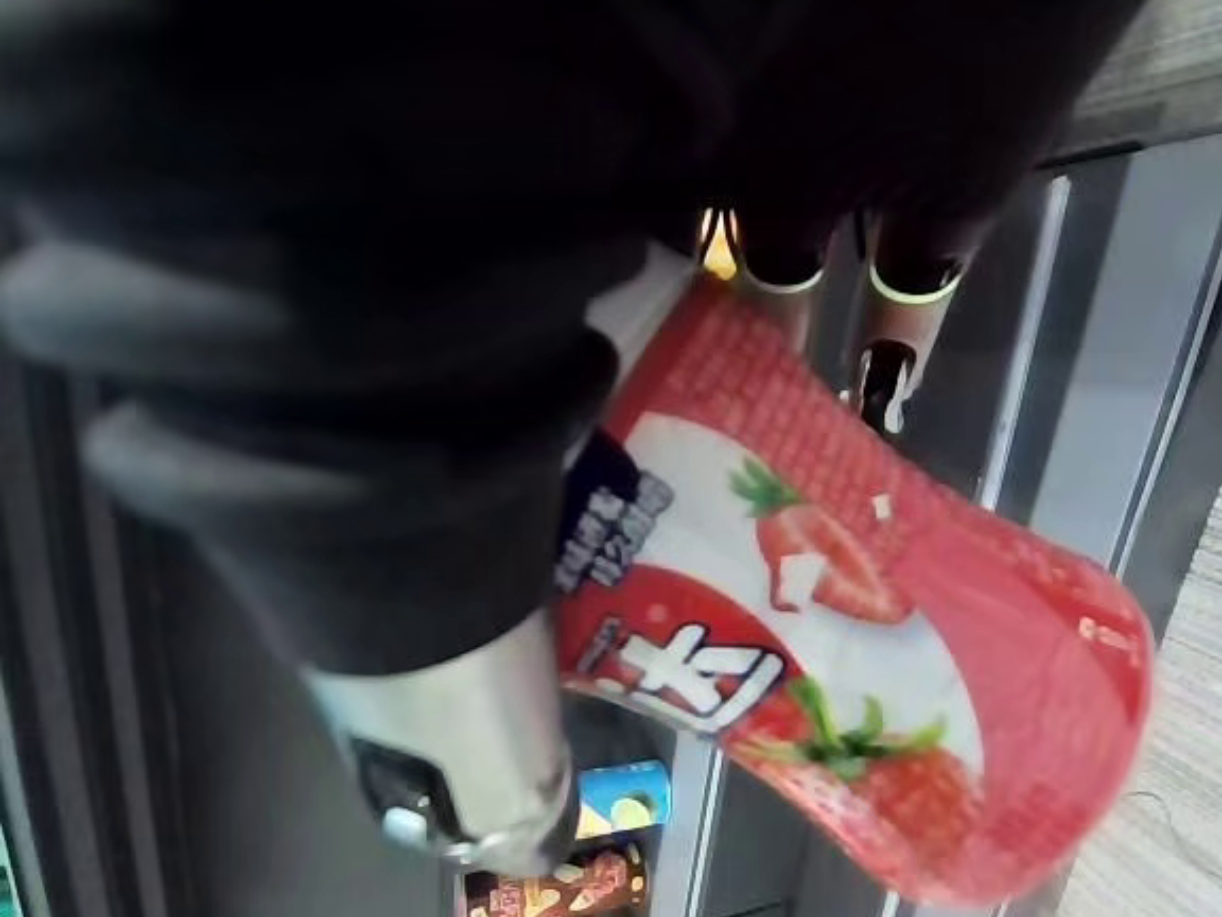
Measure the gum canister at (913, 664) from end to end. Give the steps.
Real size ≈ 8.0 cm
Edge pixels: (642, 480), (1113, 800)
Size in the image = √((1113 − 642)² + (800 − 480)²) = 569 px
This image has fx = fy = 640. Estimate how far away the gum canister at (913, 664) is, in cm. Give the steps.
Depth = focal length × real size / size in the image = 640 × 8.0 / 569 = 9.0 cm
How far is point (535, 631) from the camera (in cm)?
7.0
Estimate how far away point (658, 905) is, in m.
0.71
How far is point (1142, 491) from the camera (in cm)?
58.0
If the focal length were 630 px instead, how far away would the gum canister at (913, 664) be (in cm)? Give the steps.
Depth = focal length × real size / size in the image = 630 × 8.0 / 569 = 8.9 cm
